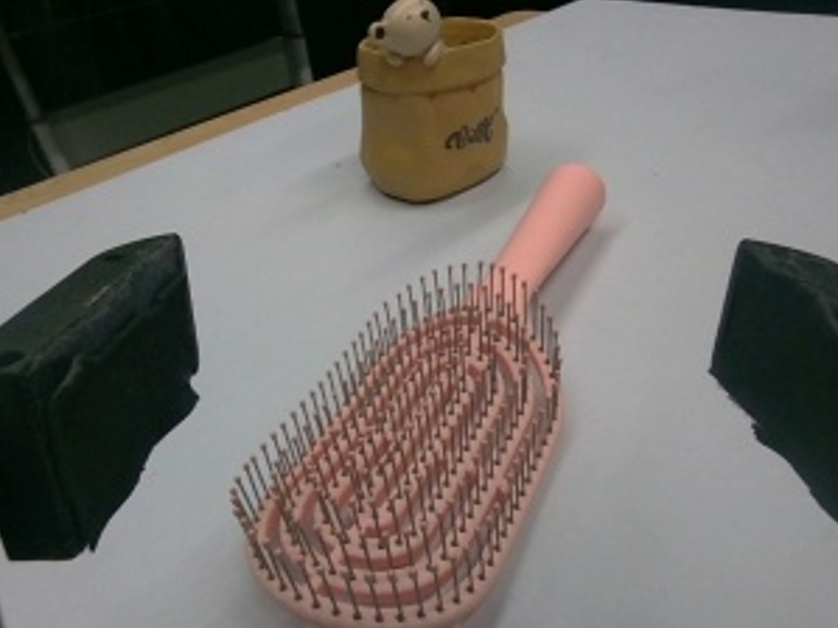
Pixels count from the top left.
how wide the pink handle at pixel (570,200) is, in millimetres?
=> 23 millimetres
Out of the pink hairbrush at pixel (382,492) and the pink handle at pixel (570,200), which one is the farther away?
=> The pink handle
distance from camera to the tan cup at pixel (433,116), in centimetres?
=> 30 centimetres
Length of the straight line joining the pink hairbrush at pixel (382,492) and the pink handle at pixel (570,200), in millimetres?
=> 163 millimetres
